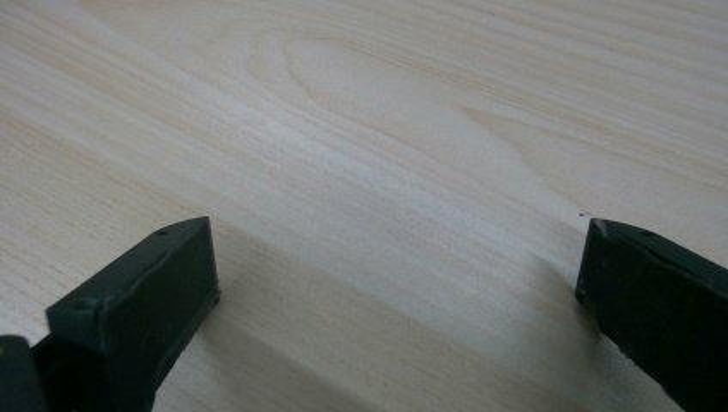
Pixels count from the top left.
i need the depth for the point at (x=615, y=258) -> 7.3cm
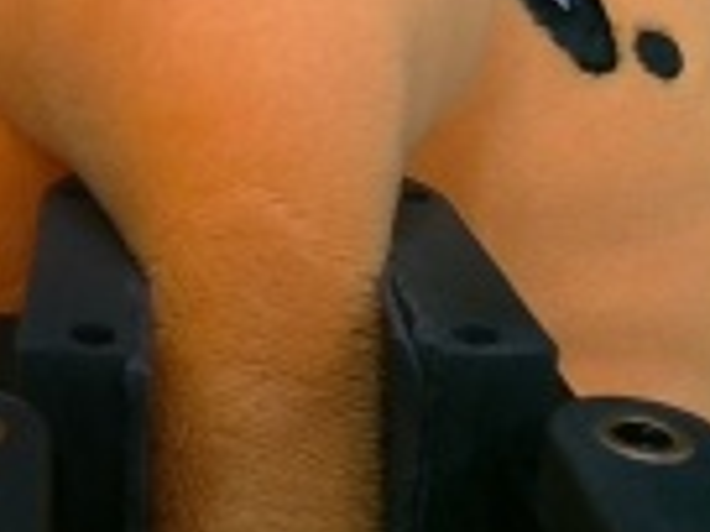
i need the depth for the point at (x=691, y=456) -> 7.3cm
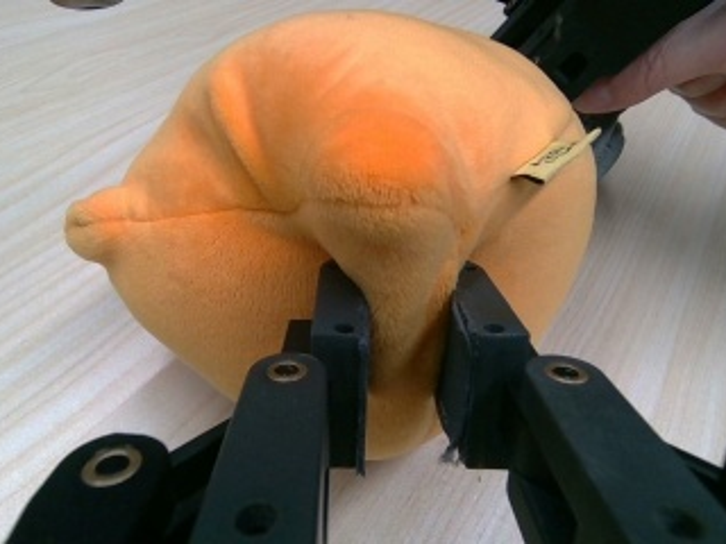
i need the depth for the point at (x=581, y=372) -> 7.0cm
